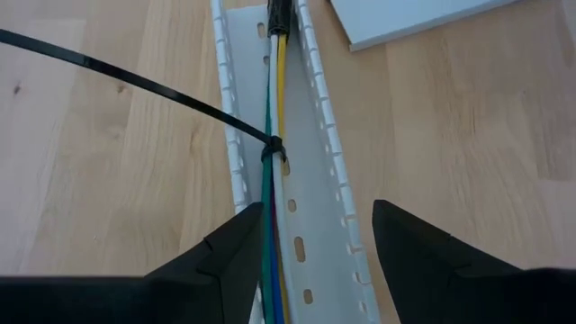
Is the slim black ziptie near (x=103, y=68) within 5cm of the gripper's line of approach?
Nope

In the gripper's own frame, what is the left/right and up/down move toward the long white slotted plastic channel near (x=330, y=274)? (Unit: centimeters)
1.1cm to the right; 5.2cm down

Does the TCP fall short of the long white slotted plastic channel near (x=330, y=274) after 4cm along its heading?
Nope

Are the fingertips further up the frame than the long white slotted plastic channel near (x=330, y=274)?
Yep

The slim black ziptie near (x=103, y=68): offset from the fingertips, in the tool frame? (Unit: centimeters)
7.9cm to the left; 5.2cm up; 1.5cm forward

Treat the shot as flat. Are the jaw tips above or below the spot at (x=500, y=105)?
Below

